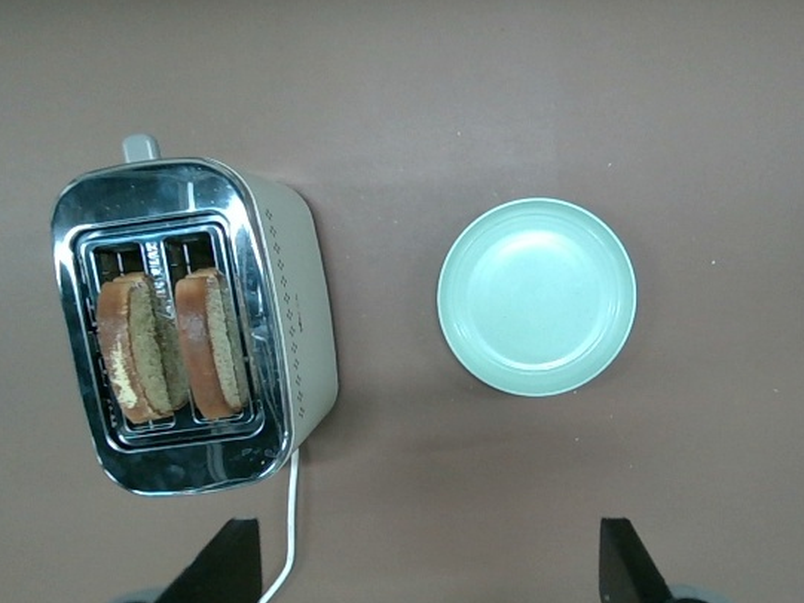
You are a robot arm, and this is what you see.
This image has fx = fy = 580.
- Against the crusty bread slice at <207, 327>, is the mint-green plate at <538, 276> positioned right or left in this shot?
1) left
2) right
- 2
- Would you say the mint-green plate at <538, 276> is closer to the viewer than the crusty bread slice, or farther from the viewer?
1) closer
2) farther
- 2
